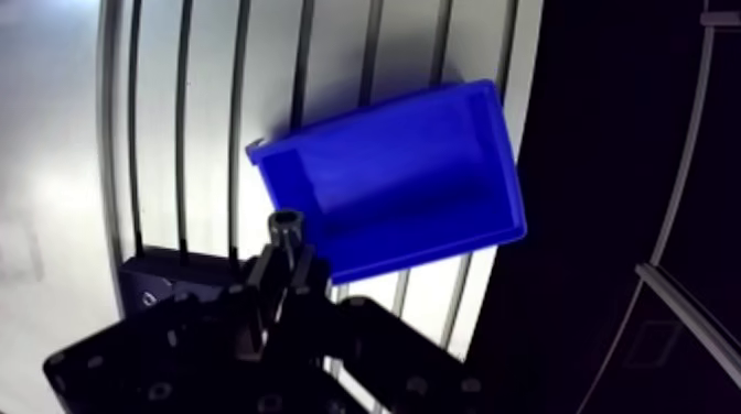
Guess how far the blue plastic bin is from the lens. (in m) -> Roughly 0.328 m
